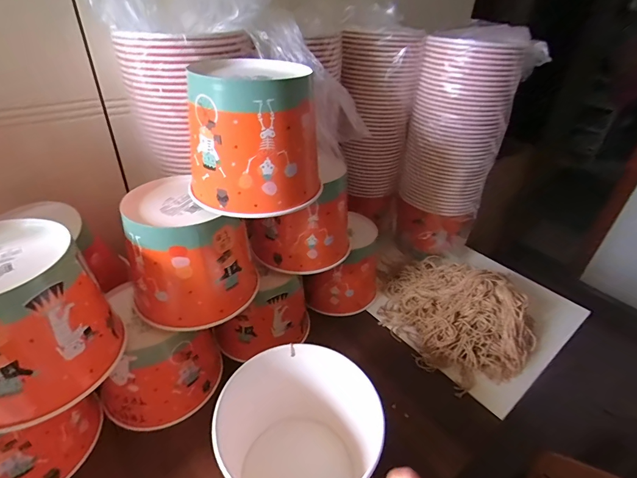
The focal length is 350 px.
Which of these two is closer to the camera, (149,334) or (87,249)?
(149,334)

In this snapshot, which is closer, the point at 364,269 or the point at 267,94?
the point at 267,94

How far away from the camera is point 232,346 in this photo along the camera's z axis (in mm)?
551

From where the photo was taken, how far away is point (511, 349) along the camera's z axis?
56.0 cm

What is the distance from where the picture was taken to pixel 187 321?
42.4 cm

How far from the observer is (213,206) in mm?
390

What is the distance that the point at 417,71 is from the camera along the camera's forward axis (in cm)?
63.2

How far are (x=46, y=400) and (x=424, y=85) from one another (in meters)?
0.70

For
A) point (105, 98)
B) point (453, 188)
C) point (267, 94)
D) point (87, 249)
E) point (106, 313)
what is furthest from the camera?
point (453, 188)

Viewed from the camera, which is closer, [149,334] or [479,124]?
[149,334]

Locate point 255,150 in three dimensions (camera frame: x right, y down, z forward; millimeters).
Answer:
(-63, -88, 353)

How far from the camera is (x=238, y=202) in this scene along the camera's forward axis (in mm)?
378

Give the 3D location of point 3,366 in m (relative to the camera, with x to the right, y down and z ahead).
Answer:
(-0.262, 0.106, 0.295)

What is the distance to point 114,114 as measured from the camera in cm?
54.6

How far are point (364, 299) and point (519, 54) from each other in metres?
0.49

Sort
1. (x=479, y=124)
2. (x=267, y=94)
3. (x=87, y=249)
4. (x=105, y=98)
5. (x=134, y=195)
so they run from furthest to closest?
(x=479, y=124) > (x=105, y=98) > (x=87, y=249) > (x=134, y=195) > (x=267, y=94)

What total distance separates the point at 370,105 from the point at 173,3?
1.231ft

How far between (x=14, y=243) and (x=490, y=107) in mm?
710

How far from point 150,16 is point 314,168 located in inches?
10.37

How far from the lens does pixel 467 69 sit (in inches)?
23.23

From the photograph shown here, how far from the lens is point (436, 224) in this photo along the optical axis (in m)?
0.74

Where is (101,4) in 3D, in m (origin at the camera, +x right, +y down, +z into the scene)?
(-0.260, -0.281, 0.424)

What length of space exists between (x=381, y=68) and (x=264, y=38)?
244mm
